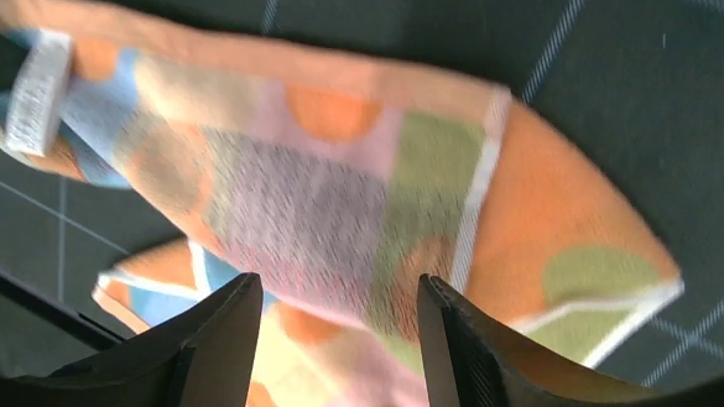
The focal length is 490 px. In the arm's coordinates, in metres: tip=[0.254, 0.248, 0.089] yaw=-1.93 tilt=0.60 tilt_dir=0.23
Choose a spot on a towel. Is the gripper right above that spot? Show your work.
Towel: at (339, 176)
Where the gripper would land: (381, 229)
Error right in the image ≈ -0.019 m
Error up in the image ≈ 0.019 m
Image right, in the arm's axes = (cos(yaw), sin(yaw)) = (cos(-1.93), sin(-1.93)) = (-0.352, -0.936)
Image up, in the arm's axes = (-sin(yaw), cos(yaw)) = (0.936, -0.352)
Move = error right · image right + error up · image up = -0.019 · (-0.352, -0.936) + 0.019 · (0.936, -0.352) = (0.024, 0.011) m
New position = tip + move = (0.254, 0.248) + (0.024, 0.011) = (0.278, 0.259) m
Length of the move = √(0.024² + 0.011²) = 0.026 m
Lined up (within 0.02 m)? 0.026 ≥ 0.02, so no
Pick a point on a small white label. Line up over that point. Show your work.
Small white label: at (42, 78)
Where the gripper would land: (381, 229)
Error right in the image ≈ -0.148 m
Error up in the image ≈ 0.053 m
Image right, in the arm's axes = (cos(yaw), sin(yaw)) = (cos(-1.93), sin(-1.93)) = (-0.352, -0.936)
Image up, in the arm's axes = (-sin(yaw), cos(yaw)) = (0.936, -0.352)
Move = error right · image right + error up · image up = -0.148 · (-0.352, -0.936) + 0.053 · (0.936, -0.352) = (0.102, 0.120) m
New position = tip + move = (0.254, 0.248) + (0.102, 0.120) = (0.356, 0.368) m
Length of the move = √(0.102² + 0.120²) = 0.157 m
Lined up before moving (within 0.02 m)? 0.157 ≥ 0.02, so no
